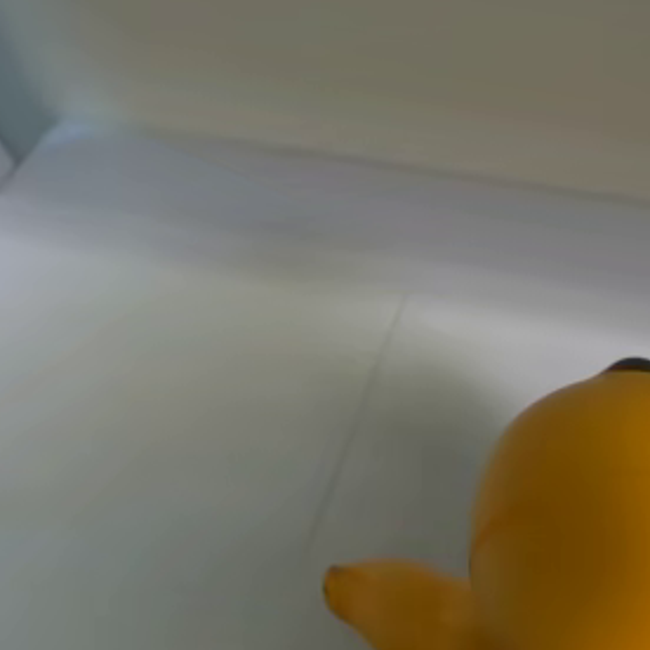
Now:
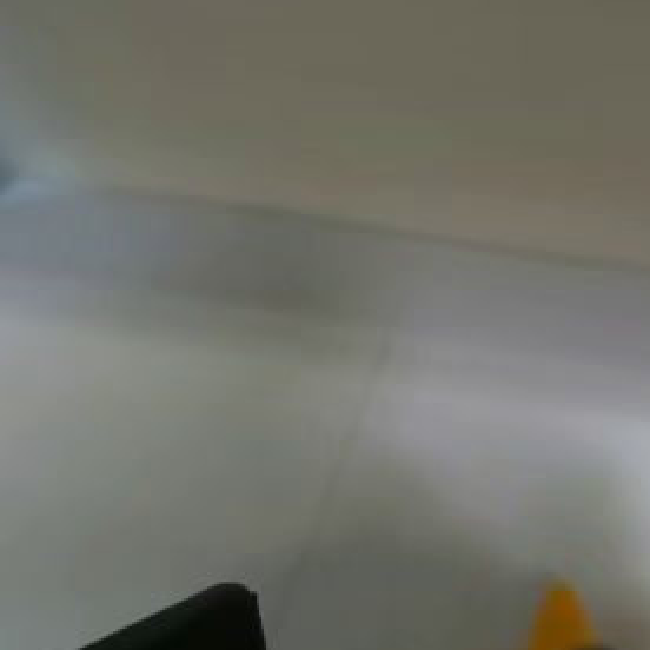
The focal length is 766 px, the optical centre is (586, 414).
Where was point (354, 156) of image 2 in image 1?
[378, 94]
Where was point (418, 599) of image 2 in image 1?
[440, 502]
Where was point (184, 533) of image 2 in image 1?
[222, 442]
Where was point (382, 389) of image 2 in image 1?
[406, 315]
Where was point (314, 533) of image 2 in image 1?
[343, 443]
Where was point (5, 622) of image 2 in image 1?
[60, 519]
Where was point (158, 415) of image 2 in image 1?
[196, 338]
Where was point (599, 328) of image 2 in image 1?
[612, 259]
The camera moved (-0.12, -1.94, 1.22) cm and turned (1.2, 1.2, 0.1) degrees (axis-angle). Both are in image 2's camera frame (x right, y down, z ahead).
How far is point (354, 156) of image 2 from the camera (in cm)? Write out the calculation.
Same point in image 1: (378, 94)
Lens distortion: small
With the camera's turn undone = (378, 94) rotated by (-1.2, -1.2, -0.1) degrees = (362, 111)
Shift in y = 111 - 156 = -45 px
Pixels from centre = 111 - 414 = -303 px
Depth = (focal length * move down - pixels from centre * move ahead) / shift = (766 * (-1.94) - (-303) * 1.22) / (-45) = (-1486.04 - (-369.66)) / (-45) = -1116.38 / (-45) = 24.8 cm
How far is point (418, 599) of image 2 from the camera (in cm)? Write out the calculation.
Same point in image 1: (440, 502)
Lens distortion: small
With the camera's turn undone = (440, 502) rotated by (-1.2, -1.2, -0.1) degrees = (423, 519)
Shift in y = 519 - 599 = -80 px
Pixels from centre = 519 - 414 = 105 px
Depth = (focal length * move down - pixels from centre * move ahead) / shift = (766 * (-1.94) - 105 * 1.22) / (-80) = (-1486.04 - 128.1) / (-80) = -1614.14 / (-80) = 20.2 cm
